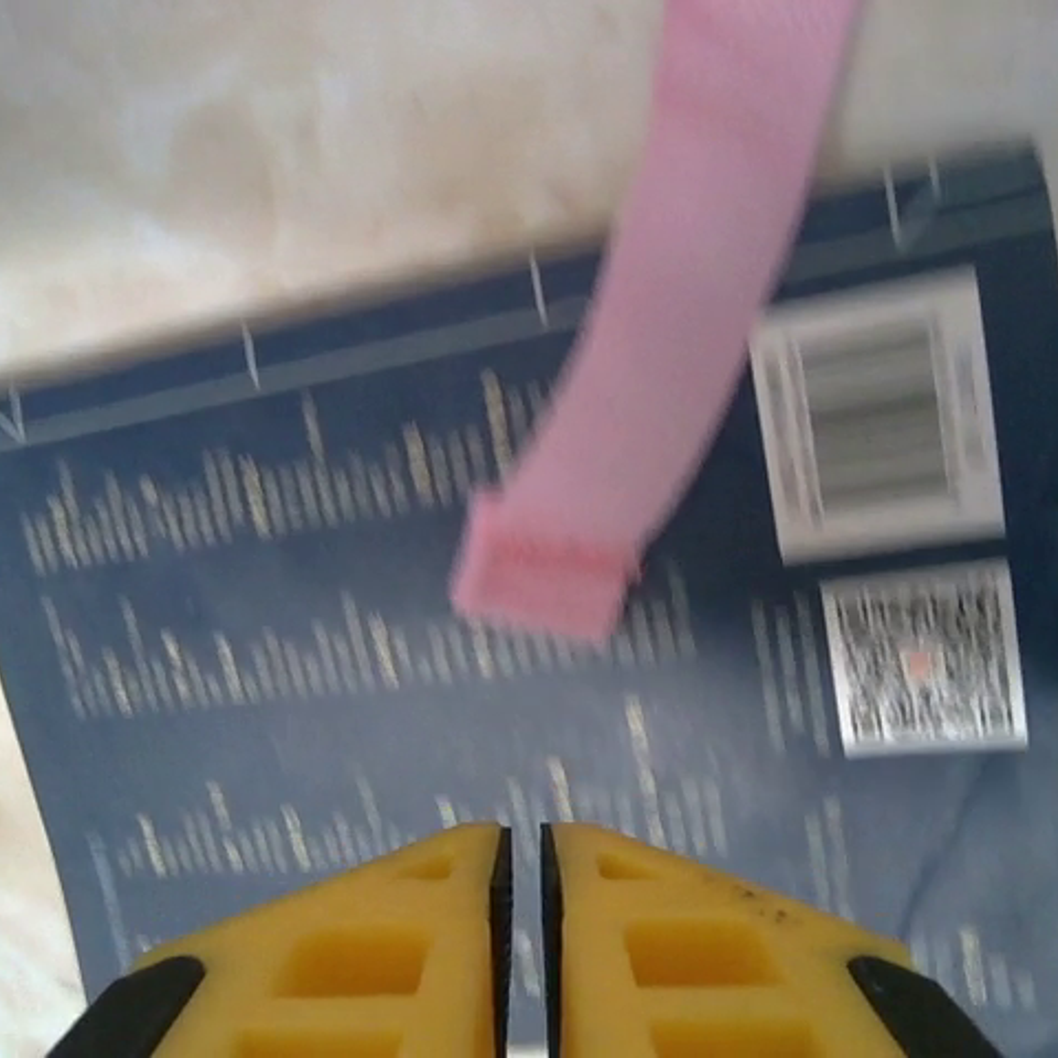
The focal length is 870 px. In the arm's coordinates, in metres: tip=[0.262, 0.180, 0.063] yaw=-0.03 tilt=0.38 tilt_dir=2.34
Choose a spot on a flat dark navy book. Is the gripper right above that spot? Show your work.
Flat dark navy book: pixel (303, 662)
Going straight down, the gripper lands at: (610, 704)
Gap right in the image ~ -0.053 m
Gap up in the image ~ 0.003 m
Image right, in the arm's axes = (cos(yaw), sin(yaw)) = (cos(-0.03), sin(-0.03)) = (1.000, -0.030)
Image up, in the arm's axes = (-sin(yaw), cos(yaw)) = (0.030, 1.000)
Move = gap right * image right + gap up * image up = -0.053 * (1.000, -0.030) + 0.003 * (0.030, 1.000) = (-0.053, 0.005) m
New position = tip + move = (0.262, 0.180) + (-0.053, 0.005) = (0.209, 0.185) m
Distance to move = sqrt((-0.053)**2 + 0.005**2) = 0.053 m
Lined up (within 0.02 m)? 0.053 >= 0.02, so no
